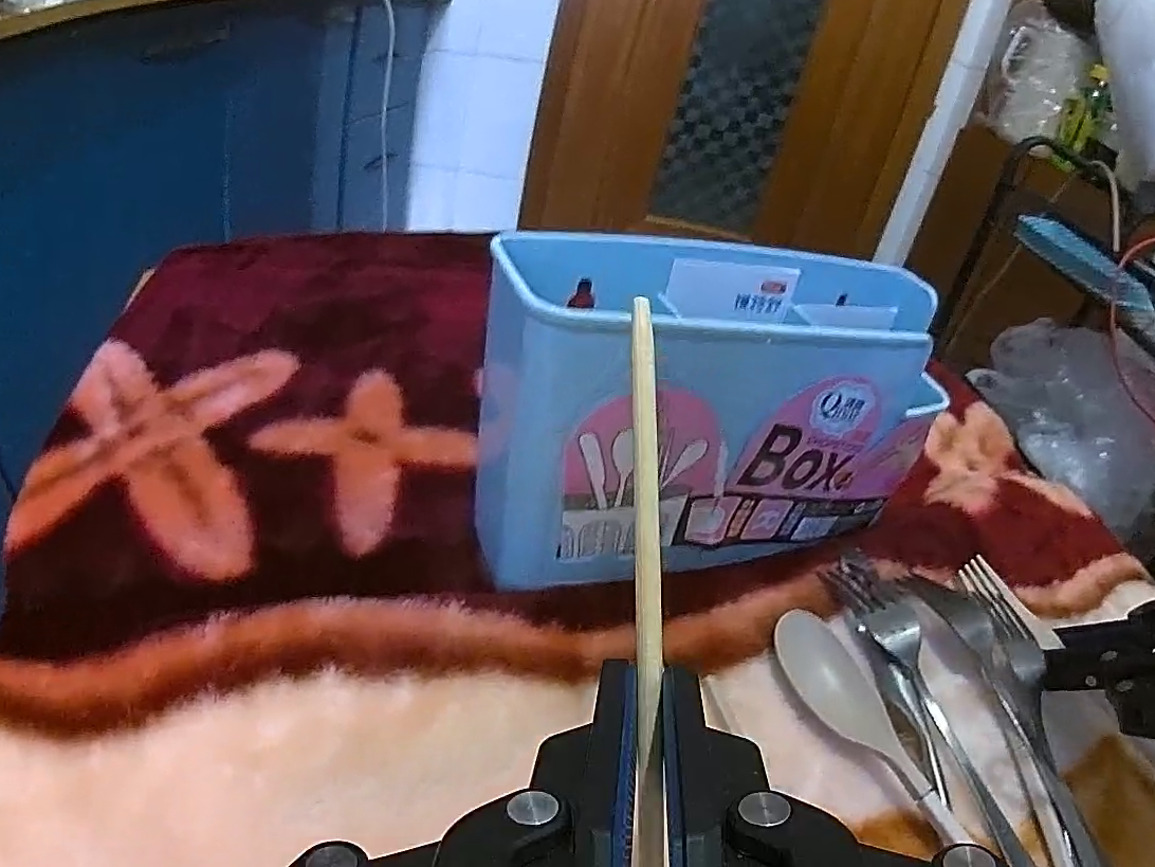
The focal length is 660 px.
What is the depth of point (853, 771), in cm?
19.6
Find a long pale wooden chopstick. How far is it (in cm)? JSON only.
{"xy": [643, 463], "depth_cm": 14.1}
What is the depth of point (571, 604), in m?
0.221
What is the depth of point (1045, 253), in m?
0.513
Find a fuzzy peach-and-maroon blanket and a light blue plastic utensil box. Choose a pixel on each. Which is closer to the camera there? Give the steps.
Fuzzy peach-and-maroon blanket: pixel (268, 738), depth ≈ 15.4 cm
Light blue plastic utensil box: pixel (700, 419), depth ≈ 19.6 cm
Depths: 15.4 < 19.6
Answer: fuzzy peach-and-maroon blanket
